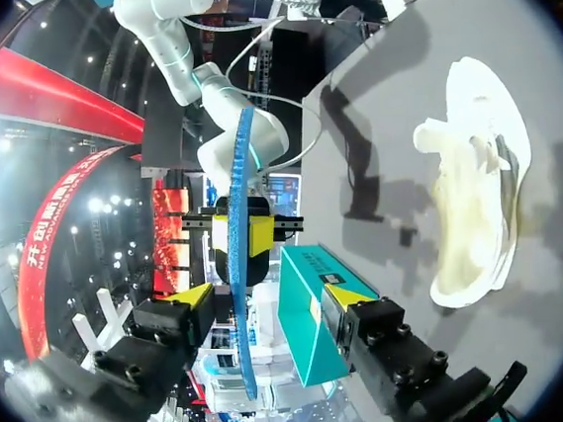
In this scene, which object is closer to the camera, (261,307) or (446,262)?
(446,262)

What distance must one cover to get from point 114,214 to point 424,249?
5.859 metres

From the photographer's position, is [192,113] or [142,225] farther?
[142,225]

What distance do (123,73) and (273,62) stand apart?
14.542ft

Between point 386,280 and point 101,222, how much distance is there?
552.8 cm

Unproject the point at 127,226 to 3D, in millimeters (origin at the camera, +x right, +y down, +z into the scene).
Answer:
(-4235, 437, 4613)

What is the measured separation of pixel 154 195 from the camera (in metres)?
5.323

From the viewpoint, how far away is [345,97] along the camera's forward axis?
52.2 centimetres

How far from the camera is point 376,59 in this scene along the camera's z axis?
0.356 meters

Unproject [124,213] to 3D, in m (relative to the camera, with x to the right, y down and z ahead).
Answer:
(-4.205, 0.080, 4.459)

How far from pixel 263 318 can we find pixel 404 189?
504.5cm

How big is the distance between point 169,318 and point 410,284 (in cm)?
38.3

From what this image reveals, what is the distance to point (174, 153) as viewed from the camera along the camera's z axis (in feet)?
6.886

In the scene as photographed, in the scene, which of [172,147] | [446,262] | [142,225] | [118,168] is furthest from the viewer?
[142,225]

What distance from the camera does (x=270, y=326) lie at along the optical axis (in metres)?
4.547

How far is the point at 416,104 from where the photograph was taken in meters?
0.281

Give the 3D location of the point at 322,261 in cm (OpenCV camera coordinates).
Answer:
(11.8, 14.7, 59.1)

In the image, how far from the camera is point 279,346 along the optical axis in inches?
175.39

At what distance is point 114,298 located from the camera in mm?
3835

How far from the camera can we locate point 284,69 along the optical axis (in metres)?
2.072

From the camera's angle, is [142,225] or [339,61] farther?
[142,225]

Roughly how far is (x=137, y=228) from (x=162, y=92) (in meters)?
4.516

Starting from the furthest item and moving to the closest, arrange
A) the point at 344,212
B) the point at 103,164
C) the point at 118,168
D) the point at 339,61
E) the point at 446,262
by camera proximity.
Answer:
the point at 118,168 → the point at 103,164 → the point at 339,61 → the point at 344,212 → the point at 446,262
